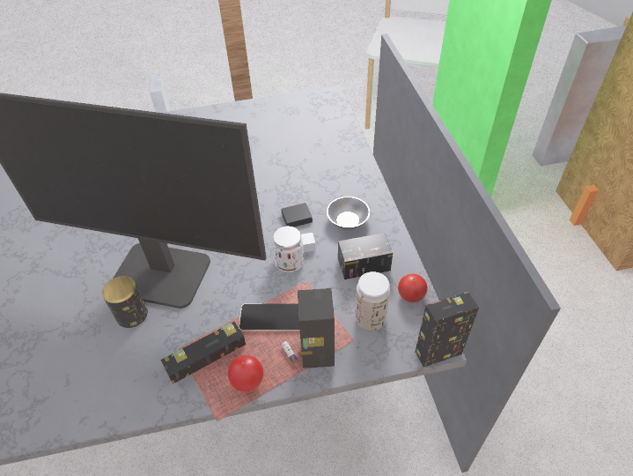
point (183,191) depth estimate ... 106.4 cm
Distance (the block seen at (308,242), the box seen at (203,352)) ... 38.6 cm
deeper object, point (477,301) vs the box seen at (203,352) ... point (477,301)
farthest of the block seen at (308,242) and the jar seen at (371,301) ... the block
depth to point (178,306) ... 125.3 cm
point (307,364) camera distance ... 113.4 cm
